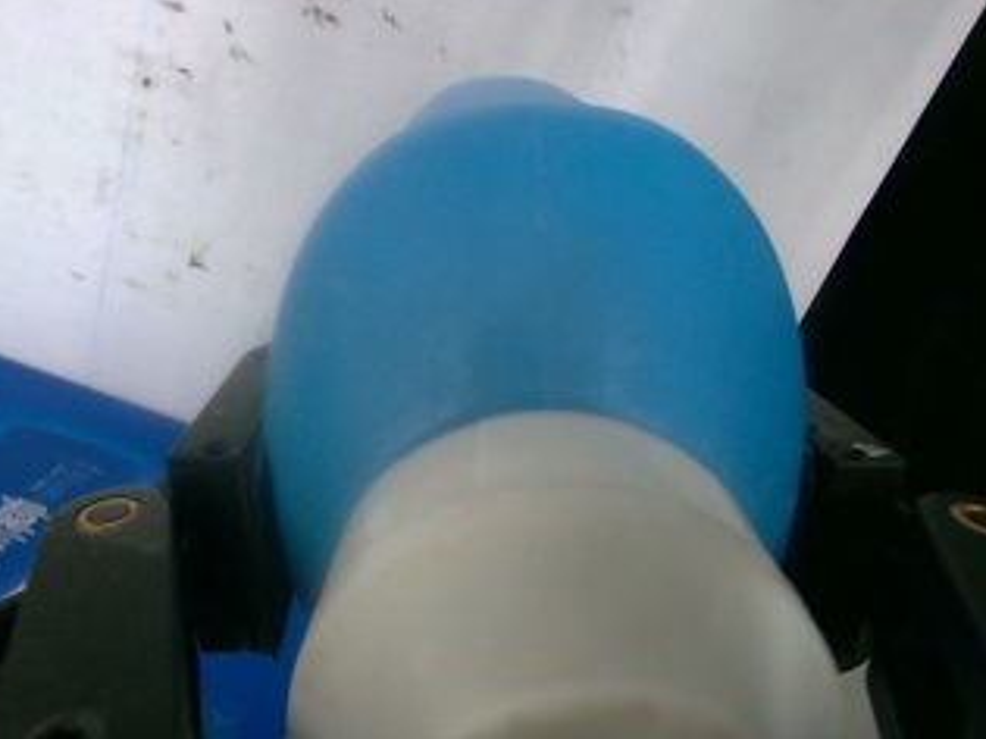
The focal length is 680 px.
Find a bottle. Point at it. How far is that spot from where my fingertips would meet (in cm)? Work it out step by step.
Where the fingertips would meet: at (493, 408), depth: about 11.4 cm
Bottle: at (533, 399), depth: about 6.9 cm
Ahead = object depth - fingertip depth = 6.9 - 11.4 = -4.5 cm
Right of the fingertips: about 0.0 cm
Down from the fingertips: about -0.4 cm
Distance = sqrt(ahead^2 + right^2 + down^2) = sqrt((-4.5)^2 + 0.0^2 + (-0.4)^2) = 4.5 cm
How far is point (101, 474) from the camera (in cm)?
27.9
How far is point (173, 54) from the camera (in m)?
0.274
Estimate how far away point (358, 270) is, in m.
0.078
